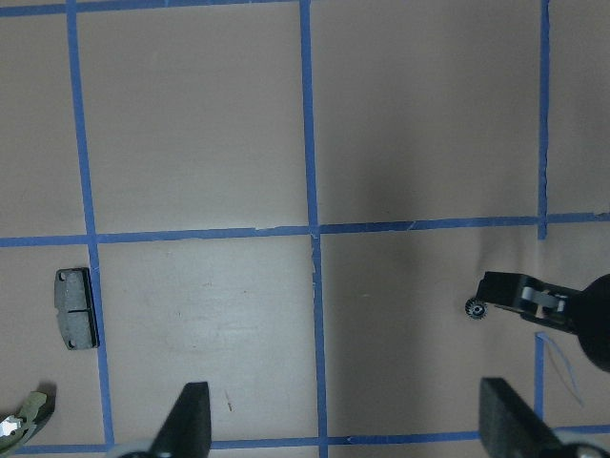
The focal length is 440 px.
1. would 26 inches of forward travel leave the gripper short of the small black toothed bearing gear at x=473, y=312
no
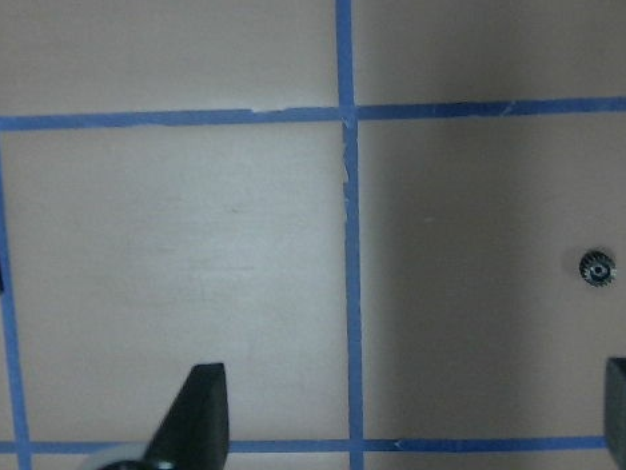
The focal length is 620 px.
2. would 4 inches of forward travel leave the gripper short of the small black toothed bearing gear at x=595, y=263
yes
